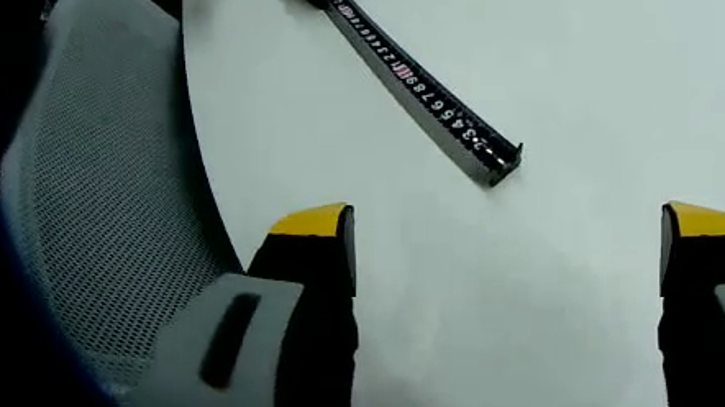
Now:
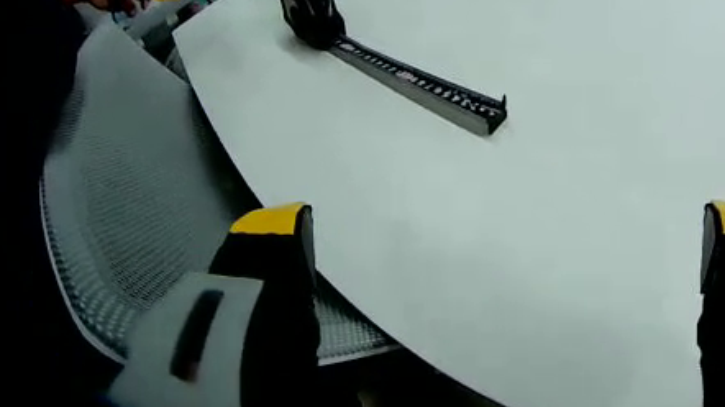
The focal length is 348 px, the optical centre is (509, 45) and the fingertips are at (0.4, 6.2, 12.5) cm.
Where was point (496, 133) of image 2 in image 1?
[500, 184]
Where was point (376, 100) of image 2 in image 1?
[362, 88]
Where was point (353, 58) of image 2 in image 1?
[348, 28]
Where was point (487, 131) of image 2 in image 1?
[489, 182]
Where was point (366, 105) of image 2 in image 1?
[349, 92]
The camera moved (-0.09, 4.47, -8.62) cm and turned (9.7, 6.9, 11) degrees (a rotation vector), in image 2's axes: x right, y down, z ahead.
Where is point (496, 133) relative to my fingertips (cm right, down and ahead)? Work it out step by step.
Same point in image 1: (500, 184)
Lens distortion: small
Corrected for the turn = (500, 184) rotated by (-9.7, -6.9, -11) degrees = (491, 262)
Parallax in y = 262 - 133 = 129 px
Pixels from centre = 262 - 45 = 217 px
Depth = (focal length · move down - pixels from centre · move ahead) / parallax = (348 · 4.47 - 217 · (-8.62)) / 129 = (1555.56 - (-1870.54)) / 129 = 3426.1 / 129 = 26.6 cm
Right of the camera ≈ -1.1 cm
Down from the camera ≈ 6.9 cm
From the fingertips = (right, down, depth) - fingertips = (-1.1, 6.9, 26.6) - (0.4, 6.2, 12.5) = (-1.5, 0.7, 14.1) cm
Between the fingers? no
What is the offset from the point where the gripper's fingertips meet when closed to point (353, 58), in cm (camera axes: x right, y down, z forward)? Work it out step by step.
Same point in image 1: (348, 28)
Lens distortion: small
Corrected for the turn = (348, 28) rotated by (-9.7, -6.9, -11) degrees = (297, 126)
Parallax in y = 126 - 58 = 68 px
Pixels from centre = 126 - 45 = 81 px
Depth = (focal length · move down - pixels from centre · move ahead) / parallax = (348 · 4.47 - 81 · (-8.62)) / 68 = (1555.56 - (-698.22)) / 68 = 2253.78 / 68 = 33.1 cm
Right of the camera ≈ -16.1 cm
Down from the camera ≈ 1.3 cm
From the fingertips = (right, down, depth) - fingertips = (-16.1, 1.3, 33.1) - (0.4, 6.2, 12.5) = (-16.5, -4.9, 20.6) cm
Between the fingers? no
